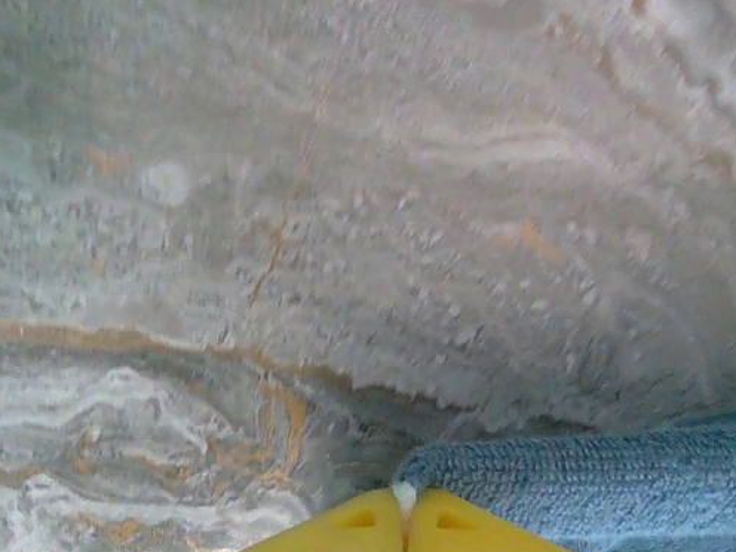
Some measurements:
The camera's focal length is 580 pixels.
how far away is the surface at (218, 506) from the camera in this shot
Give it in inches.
5.7 in
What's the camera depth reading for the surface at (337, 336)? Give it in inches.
5.8 in
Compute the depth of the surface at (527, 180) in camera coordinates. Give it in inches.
6.0 in
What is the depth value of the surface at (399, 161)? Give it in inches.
5.8 in
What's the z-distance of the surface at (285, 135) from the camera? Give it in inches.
5.5 in
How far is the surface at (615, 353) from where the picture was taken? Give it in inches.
6.4 in
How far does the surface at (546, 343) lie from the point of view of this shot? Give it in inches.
6.3 in
